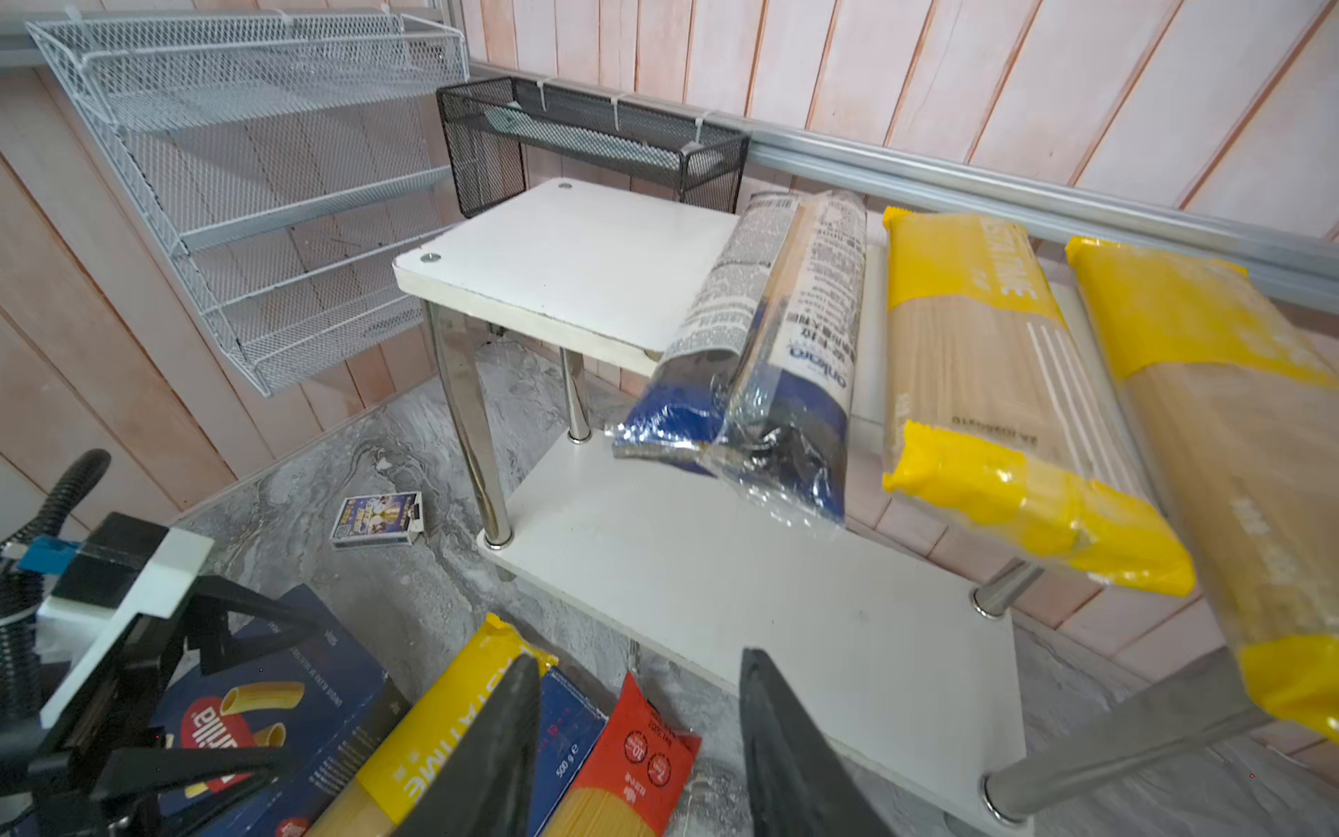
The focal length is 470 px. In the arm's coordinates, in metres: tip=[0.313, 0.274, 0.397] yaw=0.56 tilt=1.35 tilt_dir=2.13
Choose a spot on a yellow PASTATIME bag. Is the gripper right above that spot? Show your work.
Yellow PASTATIME bag: pixel (1001, 443)
Spot straight below the gripper: (630, 696)
Error right in the picture ≈ 0.124 m
Error up in the picture ≈ 0.073 m
Picture right, in the arm's axes = (cos(yaw), sin(yaw)) = (cos(0.56), sin(0.56)) = (0.847, 0.531)
Picture up, in the arm's axes = (-sin(yaw), cos(yaw)) = (-0.531, 0.847)
Move = error right · picture right + error up · picture up = 0.124 · (0.847, 0.531) + 0.073 · (-0.531, 0.847) = (0.066, 0.128) m
Target = tip + move = (0.313, 0.274) + (0.066, 0.128) = (0.379, 0.402) m
Length of the move = √(0.066² + 0.128²) = 0.144 m
Lined up (within 0.02 m)? 0.144 ≥ 0.02, so no
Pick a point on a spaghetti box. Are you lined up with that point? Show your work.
Spaghetti box: pixel (314, 699)
Spot straight below the gripper: (630, 696)
Error right in the picture ≈ -0.241 m
Error up in the picture ≈ 0.107 m
Picture right, in the arm's axes = (cos(yaw), sin(yaw)) = (cos(0.56), sin(0.56)) = (0.847, 0.531)
Picture up, in the arm's axes = (-sin(yaw), cos(yaw)) = (-0.531, 0.847)
Move = error right · picture right + error up · picture up = -0.241 · (0.847, 0.531) + 0.107 · (-0.531, 0.847) = (-0.261, -0.037) m
Target = tip + move = (0.313, 0.274) + (-0.261, -0.037) = (0.052, 0.237) m
Length of the move = √((-0.261)² + (-0.037)²) = 0.264 m
Lined up (within 0.02 m)? 0.264 ≥ 0.02, so no
